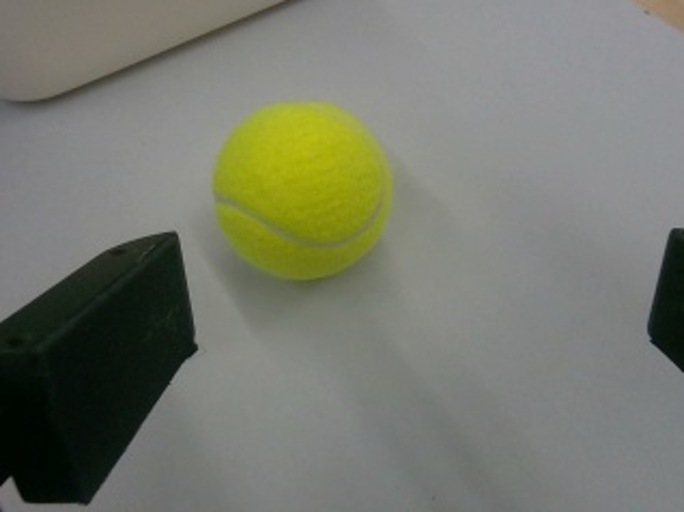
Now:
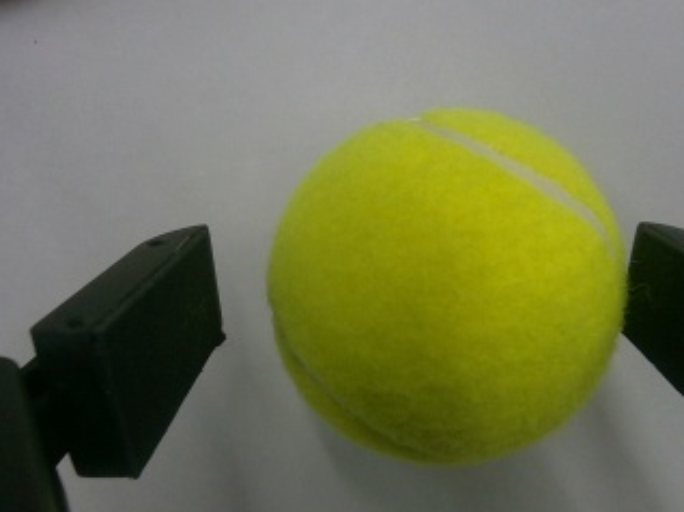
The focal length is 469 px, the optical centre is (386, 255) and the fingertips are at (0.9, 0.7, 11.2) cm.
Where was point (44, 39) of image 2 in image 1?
[66, 121]
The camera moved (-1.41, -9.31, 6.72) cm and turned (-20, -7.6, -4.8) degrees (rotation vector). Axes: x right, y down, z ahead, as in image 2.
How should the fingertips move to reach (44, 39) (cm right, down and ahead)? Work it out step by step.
In image 1: (66, 121)
Lens distortion: small
Without the rotation = (66, 121) rotated by (20, 7.6, 4.8) degrees = (122, -92)
Disparity in y = -92 − 39 = -131 px
Pixels from centre = -92 − 255 = -347 px
Depth = (focal length × move down − pixels from centre × move ahead) / disparity = (469 × (-9.31) − (-347) × 6.72) / (-131) = (-4366.39 − (-2331.84)) / (-131) = -2034.55 / (-131) = 15.5 cm
Right of the camera ≈ -11.4 cm
Down from the camera ≈ -7.3 cm
Offset = (right, down, depth) − fingertips = (-11.4, -7.3, 15.5) − (0.9, 0.7, 11.2) = (-12.3, -8.0, 4.3) cm
Between the fingers? no
